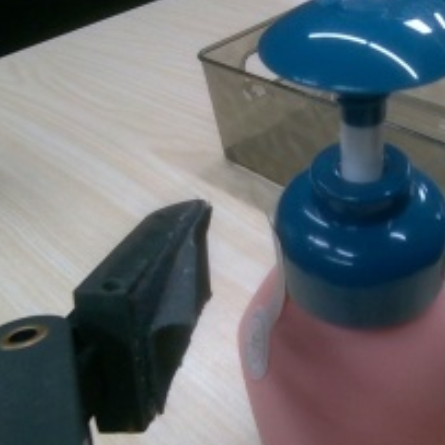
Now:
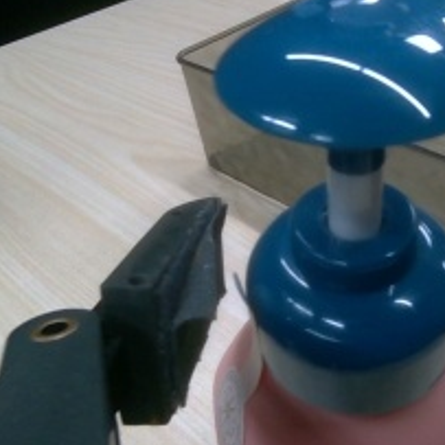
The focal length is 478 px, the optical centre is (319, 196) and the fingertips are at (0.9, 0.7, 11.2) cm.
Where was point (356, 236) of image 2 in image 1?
[362, 179]
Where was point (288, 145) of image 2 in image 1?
[301, 136]
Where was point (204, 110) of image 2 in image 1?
[223, 105]
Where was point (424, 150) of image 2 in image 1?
[427, 138]
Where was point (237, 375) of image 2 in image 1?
[262, 311]
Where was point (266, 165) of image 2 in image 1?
[280, 156]
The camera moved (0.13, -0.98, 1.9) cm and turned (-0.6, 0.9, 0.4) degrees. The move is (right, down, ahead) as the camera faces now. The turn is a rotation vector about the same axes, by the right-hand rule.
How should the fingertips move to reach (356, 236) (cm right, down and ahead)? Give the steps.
Same point in image 1: (362, 179)
Lens distortion: small
Without the rotation = (362, 179) rotated by (0.6, -0.9, -0.4) degrees = (354, 174)
Shift in y = 174 - 236 = -62 px
Pixels from centre = 174 - 196 = -22 px
Depth = (focal length * move down - pixels from centre * move ahead) / shift = (478 * (-0.98) - (-22) * 1.9) / (-62) = (-468.44 - (-41.8)) / (-62) = -426.64 / (-62) = 6.9 cm
Right of the camera = (x - centre x) * depth / focal length = (356 - 319) * 6.9 / 478 = 0.5 cm
Down from the camera = (y - centre y) * depth / focal length = (236 - 196) * 6.9 / 478 = 0.6 cm
From the fingertips = (right, down, depth) - fingertips = (0.5, 0.6, 6.9) - (0.9, 0.7, 11.2) = (-0.4, -0.1, -4.3) cm
Between the fingers? maybe
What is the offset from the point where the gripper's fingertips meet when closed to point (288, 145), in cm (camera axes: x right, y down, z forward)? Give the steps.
Same point in image 1: (301, 136)
Lens distortion: small
Without the rotation = (301, 136) rotated by (0.6, -0.9, -0.4) degrees = (293, 131)
Shift in y = 131 - 145 = -14 px
Pixels from centre = 131 - 196 = -65 px
Depth = (focal length * move down - pixels from centre * move ahead) / shift = (478 * (-0.98) - (-65) * 1.9) / (-14) = (-468.44 - (-123.5)) / (-14) = -344.94 / (-14) = 24.6 cm
Right of the camera = (x - centre x) * depth / focal length = (288 - 319) * 24.6 / 478 = -1.6 cm
Down from the camera = (y - centre y) * depth / focal length = (145 - 196) * 24.6 / 478 = -2.6 cm
From the fingertips = (right, down, depth) - fingertips = (-1.6, -2.6, 24.6) - (0.9, 0.7, 11.2) = (-2.5, -3.3, 13.4) cm
Between the fingers? no
